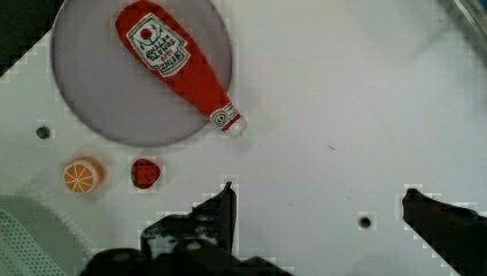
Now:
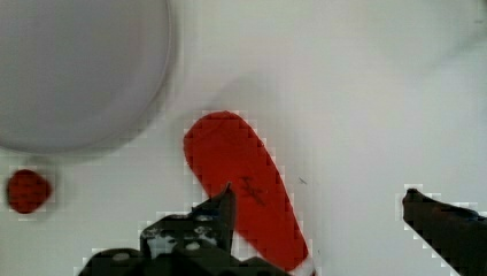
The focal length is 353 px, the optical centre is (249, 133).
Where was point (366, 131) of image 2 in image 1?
[284, 139]
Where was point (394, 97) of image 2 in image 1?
[299, 115]
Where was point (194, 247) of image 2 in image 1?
on the gripper
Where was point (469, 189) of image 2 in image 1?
[355, 169]
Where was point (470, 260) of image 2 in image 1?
on the gripper
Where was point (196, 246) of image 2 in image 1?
on the gripper
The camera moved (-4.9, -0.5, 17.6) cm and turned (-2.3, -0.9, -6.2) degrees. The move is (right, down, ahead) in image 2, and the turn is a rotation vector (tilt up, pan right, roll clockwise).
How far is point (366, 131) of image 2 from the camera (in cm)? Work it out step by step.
In image 1: (284, 139)
Lens distortion: small
With the camera's turn undone = (284, 139) rotated by (2.3, 0.9, 6.2) degrees = (290, 129)
Parallax in x = 290 - 366 = -76 px
Pixels from centre = 290 - 249 = 41 px
Depth = (focal length * move right - pixels from centre * move ahead) / parallax = (353 * (-4.9) - 41 * 17.6) / (-76) = (-1729.7 - 721.6) / (-76) = -2451.3 / (-76) = 32.3 cm
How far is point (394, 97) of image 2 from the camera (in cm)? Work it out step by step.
In image 1: (299, 115)
Lens distortion: small
With the camera's turn undone = (299, 115) rotated by (2.3, 0.9, 6.2) degrees = (307, 107)
Parallax in x = 307 - 394 = -87 px
Pixels from centre = 307 - 249 = 58 px
Depth = (focal length * move right - pixels from centre * move ahead) / parallax = (353 * (-4.9) - 58 * 17.6) / (-87) = (-1729.7 - 1020.8) / (-87) = -2750.5 / (-87) = 31.6 cm
